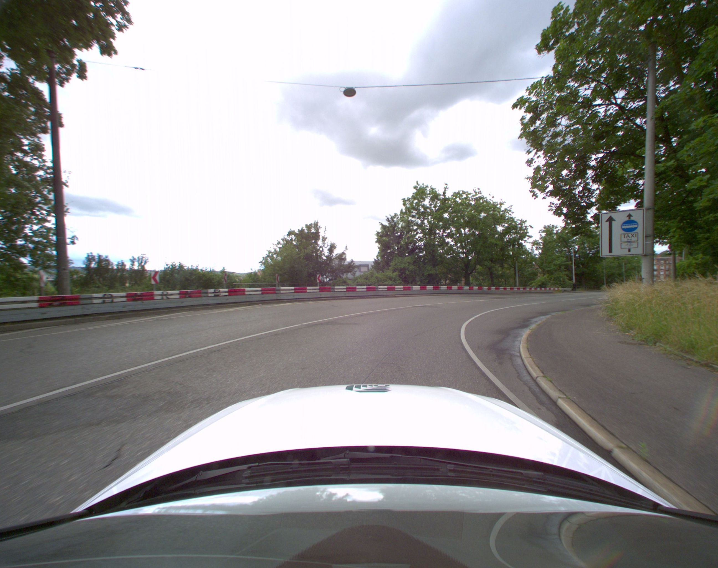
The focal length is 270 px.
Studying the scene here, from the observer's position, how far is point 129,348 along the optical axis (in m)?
5.82

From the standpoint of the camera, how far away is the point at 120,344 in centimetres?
609

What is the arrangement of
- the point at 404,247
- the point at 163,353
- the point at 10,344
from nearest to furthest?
the point at 163,353, the point at 10,344, the point at 404,247

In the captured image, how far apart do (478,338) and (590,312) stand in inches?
345

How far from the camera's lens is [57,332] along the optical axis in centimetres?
712

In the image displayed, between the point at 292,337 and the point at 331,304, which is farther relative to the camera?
the point at 331,304

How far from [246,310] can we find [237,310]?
0.37 metres

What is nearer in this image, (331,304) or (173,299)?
(173,299)

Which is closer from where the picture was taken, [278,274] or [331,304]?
[331,304]

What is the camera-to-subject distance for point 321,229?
25.3 metres

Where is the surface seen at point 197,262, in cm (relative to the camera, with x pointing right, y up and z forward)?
(-936, 108, 1507)

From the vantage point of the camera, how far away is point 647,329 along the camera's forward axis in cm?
625

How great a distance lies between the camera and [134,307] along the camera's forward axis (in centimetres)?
1036

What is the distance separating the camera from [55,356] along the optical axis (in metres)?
5.16

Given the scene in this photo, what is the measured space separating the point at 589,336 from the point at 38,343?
525 inches

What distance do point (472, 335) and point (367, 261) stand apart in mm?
57743

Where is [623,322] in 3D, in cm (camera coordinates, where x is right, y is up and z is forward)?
(743, -114, 771)

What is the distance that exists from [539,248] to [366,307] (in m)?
52.7

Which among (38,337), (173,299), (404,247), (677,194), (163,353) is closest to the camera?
(163,353)

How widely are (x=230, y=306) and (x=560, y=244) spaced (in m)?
69.2

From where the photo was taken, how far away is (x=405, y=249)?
29102mm

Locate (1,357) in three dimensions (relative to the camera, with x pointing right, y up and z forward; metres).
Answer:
(-6.79, -1.39, 5.03)

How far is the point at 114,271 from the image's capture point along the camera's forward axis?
1966 centimetres
